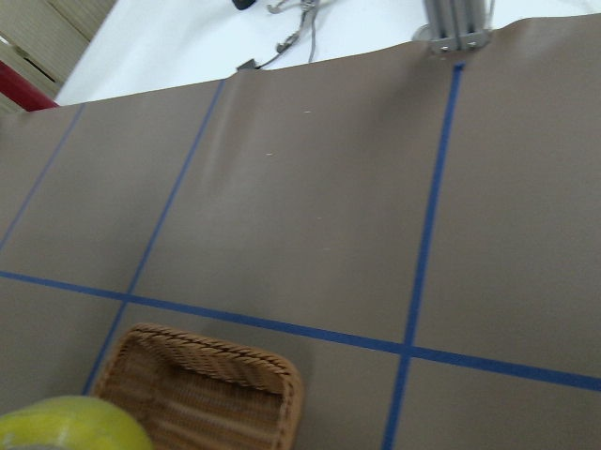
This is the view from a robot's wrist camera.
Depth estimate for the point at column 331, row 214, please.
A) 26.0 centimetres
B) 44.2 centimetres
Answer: B
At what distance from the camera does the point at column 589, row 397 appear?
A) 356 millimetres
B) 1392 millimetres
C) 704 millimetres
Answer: A
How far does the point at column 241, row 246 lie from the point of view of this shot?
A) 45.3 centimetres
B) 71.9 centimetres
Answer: A
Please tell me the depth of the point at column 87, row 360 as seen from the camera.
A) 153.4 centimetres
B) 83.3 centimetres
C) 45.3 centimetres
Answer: C
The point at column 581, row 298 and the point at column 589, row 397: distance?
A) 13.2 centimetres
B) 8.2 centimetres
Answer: B
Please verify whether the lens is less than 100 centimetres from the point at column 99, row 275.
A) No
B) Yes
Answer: B
